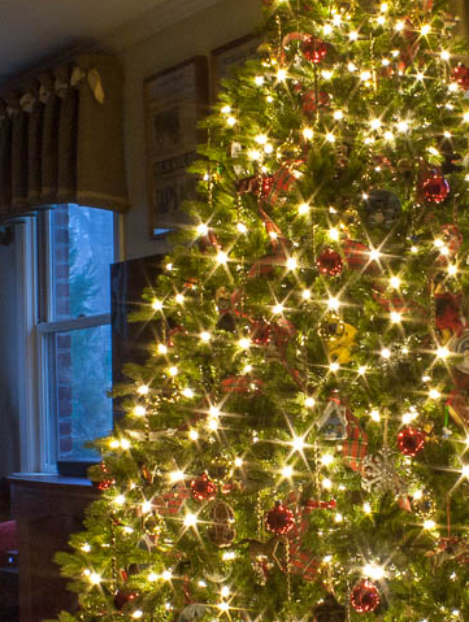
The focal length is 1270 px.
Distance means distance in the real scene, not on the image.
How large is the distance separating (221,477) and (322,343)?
38 centimetres

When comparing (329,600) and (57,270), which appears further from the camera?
(57,270)

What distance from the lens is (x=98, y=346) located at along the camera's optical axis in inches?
234

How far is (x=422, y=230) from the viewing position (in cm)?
287

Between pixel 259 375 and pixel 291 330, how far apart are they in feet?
0.42

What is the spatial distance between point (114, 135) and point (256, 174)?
2.58m

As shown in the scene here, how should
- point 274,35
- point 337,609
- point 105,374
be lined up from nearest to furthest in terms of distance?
1. point 337,609
2. point 274,35
3. point 105,374

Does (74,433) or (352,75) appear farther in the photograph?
(74,433)

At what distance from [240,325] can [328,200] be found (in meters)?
0.35

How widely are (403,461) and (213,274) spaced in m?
0.67

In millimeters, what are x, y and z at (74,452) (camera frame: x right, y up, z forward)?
(-773, -685, 6130)

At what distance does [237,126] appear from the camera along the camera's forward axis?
3119mm

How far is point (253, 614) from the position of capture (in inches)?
107

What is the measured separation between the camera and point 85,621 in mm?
3044

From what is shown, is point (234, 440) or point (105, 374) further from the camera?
point (105, 374)

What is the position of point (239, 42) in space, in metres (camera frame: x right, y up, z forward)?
(0.02, 1.01, 4.81)

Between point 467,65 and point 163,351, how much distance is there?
4.20ft

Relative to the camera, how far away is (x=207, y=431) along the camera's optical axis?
2875 mm

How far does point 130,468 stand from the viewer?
304cm

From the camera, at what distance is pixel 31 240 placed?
644cm

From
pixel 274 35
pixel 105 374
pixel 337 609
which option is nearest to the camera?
pixel 337 609

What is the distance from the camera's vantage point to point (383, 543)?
104 inches

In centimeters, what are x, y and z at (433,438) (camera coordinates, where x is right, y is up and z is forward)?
(43, -28, 275)
